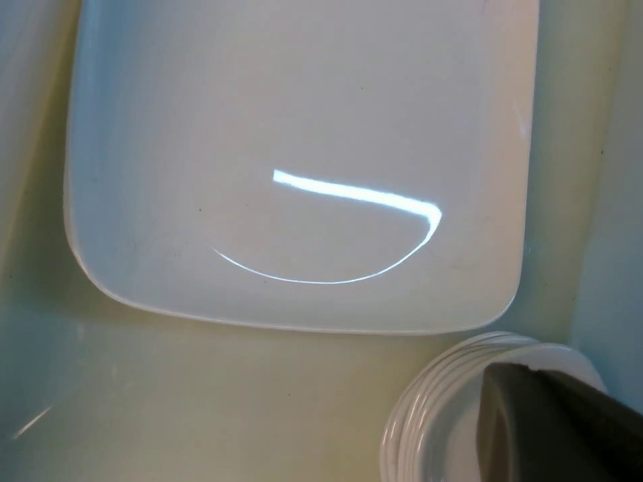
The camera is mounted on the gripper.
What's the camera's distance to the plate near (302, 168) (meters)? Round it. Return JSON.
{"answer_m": 0.31}
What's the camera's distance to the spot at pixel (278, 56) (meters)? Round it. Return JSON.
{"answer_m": 0.31}
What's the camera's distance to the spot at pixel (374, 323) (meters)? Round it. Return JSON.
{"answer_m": 0.31}
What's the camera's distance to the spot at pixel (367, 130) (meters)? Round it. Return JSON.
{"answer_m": 0.33}
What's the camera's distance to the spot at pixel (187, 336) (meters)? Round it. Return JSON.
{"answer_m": 0.32}
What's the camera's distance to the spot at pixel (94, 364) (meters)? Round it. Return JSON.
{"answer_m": 0.30}
